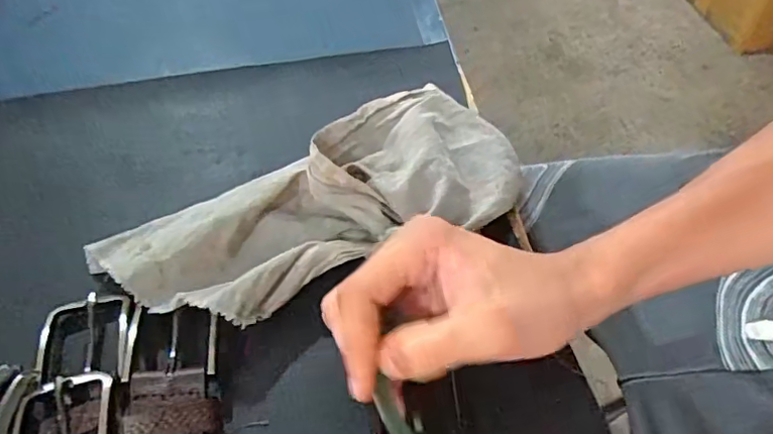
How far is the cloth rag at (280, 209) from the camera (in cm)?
31.9
